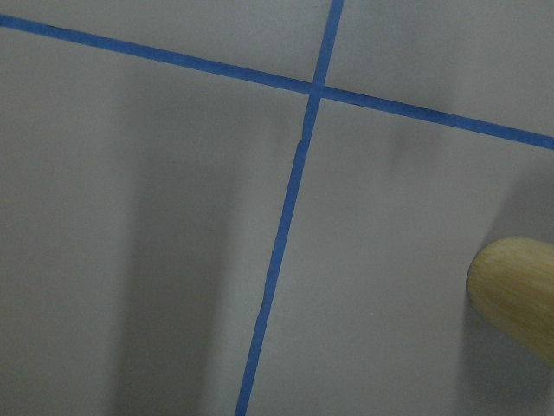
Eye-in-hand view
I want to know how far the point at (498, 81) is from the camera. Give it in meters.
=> 0.335 meters
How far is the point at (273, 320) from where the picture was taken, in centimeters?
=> 36.1 centimeters
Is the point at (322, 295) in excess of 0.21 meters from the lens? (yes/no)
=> yes
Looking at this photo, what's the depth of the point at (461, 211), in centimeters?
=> 34.6 centimeters
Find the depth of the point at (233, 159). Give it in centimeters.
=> 34.8 centimeters
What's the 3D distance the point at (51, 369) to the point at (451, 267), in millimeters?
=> 377 millimeters
